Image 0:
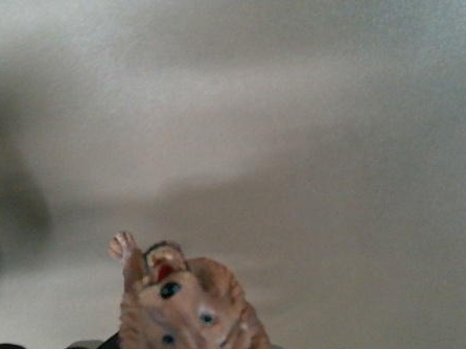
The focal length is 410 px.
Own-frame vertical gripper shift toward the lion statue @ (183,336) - Up
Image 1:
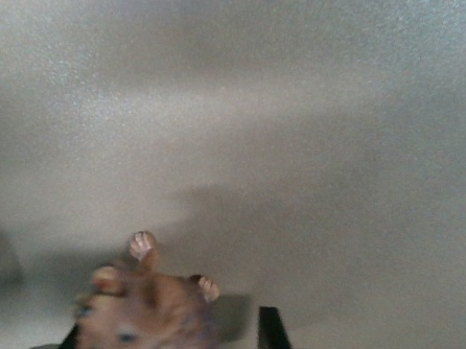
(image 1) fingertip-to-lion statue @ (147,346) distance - 8.6 cm
